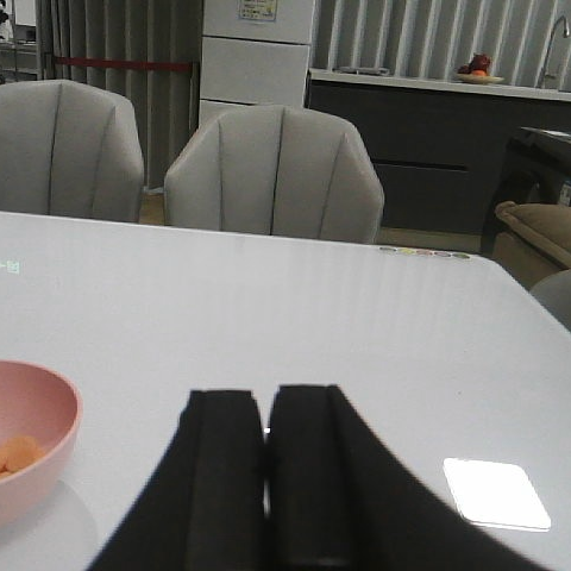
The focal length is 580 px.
Q: Can the camera see the bowl right now?
A: Yes
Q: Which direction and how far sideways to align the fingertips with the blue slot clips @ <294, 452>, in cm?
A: Can't see any blue slot clips
